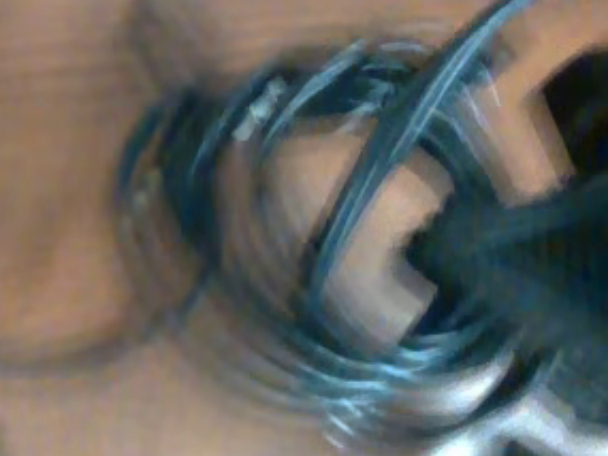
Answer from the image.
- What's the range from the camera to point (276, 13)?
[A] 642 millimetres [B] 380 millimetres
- [B]
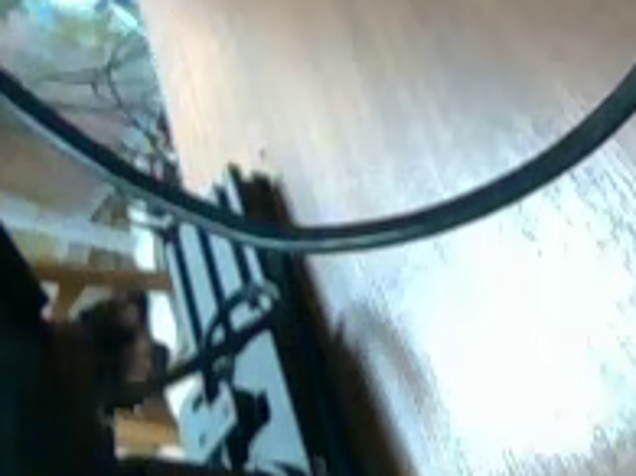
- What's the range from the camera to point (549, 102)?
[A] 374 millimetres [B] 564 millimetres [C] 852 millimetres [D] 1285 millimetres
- [A]
